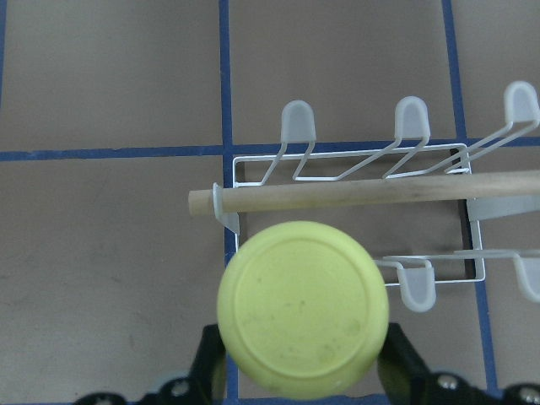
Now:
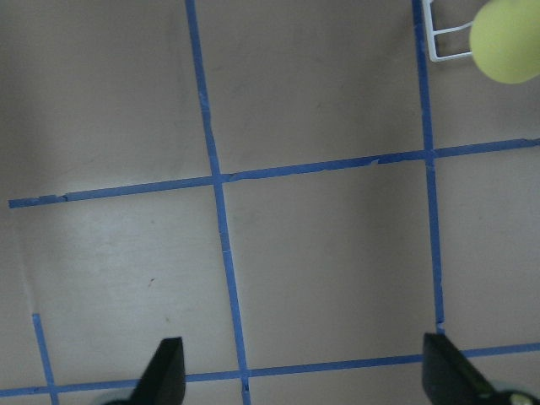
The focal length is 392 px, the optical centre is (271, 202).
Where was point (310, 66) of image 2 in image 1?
[104, 285]
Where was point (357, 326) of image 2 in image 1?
out of view
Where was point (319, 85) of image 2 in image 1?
[112, 308]
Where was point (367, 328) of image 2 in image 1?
out of view
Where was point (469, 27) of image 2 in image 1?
hidden
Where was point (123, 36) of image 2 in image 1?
out of view
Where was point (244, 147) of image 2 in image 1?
[14, 372]
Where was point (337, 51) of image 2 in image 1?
[136, 271]
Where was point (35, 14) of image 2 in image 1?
out of view
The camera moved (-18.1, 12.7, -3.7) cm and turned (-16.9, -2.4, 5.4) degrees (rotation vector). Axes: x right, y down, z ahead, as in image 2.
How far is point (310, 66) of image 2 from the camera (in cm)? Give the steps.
Same point in image 1: (104, 285)
Lens distortion: small
Without the rotation = (104, 285) rotated by (16.9, 2.4, -5.4) degrees = (130, 182)
Shift in x = 130 - 310 = -180 px
Pixels from centre = 130 - 271 = -141 px
Depth = (focal length * move right - pixels from centre * move ahead) / shift = (392 * (-18.1) - (-141) * (-3.7)) / (-180) = (-7095.2 - 521.7) / (-180) = -7616.9 / (-180) = 42.3 cm
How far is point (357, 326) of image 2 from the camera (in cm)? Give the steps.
Same point in image 1: out of view, so can't triangulate
Depth: about 46.6 cm
